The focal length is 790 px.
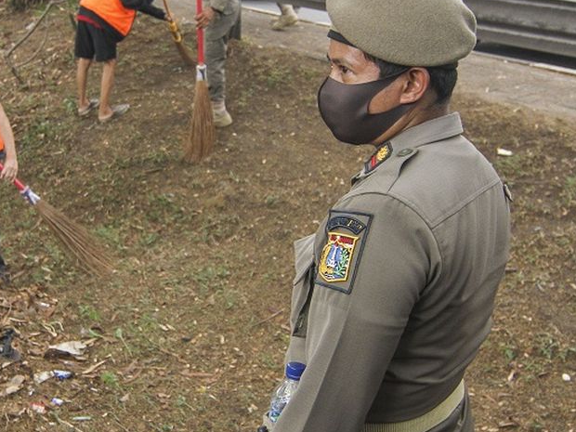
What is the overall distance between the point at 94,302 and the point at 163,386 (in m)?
1.10

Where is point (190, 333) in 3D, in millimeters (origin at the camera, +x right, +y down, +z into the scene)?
(-595, 722, 4828)

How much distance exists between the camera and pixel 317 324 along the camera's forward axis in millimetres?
1577

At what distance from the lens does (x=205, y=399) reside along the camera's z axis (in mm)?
4183

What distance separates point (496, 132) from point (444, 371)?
465 cm

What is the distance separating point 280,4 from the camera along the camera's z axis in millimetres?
8060

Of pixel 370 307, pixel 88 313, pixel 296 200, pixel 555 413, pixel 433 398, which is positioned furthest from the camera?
pixel 296 200

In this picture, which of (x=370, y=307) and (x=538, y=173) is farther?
(x=538, y=173)

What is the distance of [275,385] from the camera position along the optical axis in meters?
4.31

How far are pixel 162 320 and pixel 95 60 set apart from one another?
3.37 m

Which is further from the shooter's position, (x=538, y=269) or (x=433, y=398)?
(x=538, y=269)

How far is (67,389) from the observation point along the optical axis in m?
4.05

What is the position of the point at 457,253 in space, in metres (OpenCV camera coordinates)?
(0.33, 0.07, 1.62)

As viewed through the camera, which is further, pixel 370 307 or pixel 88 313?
pixel 88 313

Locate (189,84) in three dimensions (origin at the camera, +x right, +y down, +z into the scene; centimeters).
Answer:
(-93, -124, 740)

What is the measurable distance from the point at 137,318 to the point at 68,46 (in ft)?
14.9

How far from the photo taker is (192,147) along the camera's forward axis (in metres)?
6.37

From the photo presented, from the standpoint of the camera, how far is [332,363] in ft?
5.00

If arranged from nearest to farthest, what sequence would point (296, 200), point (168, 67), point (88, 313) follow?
point (88, 313)
point (296, 200)
point (168, 67)

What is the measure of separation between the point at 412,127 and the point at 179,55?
6316 mm

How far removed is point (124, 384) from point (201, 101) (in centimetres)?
279

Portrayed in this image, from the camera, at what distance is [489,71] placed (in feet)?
24.8

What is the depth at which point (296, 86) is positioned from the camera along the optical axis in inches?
279
